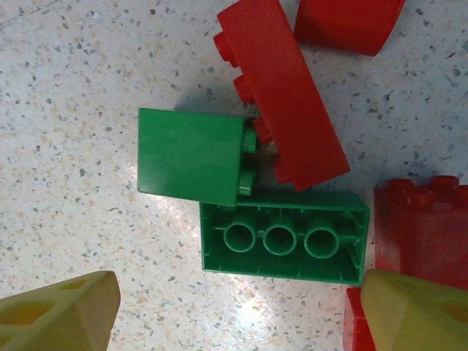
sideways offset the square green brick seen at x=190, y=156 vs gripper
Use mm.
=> left: 17 mm
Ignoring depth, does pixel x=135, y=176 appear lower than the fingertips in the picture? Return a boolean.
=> false
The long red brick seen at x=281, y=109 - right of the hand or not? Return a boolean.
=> true
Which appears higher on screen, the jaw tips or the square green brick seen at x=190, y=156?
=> the square green brick seen at x=190, y=156
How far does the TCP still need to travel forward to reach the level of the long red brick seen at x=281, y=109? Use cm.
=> 2.5 cm
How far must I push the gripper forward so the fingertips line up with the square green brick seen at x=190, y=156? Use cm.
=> 2.7 cm
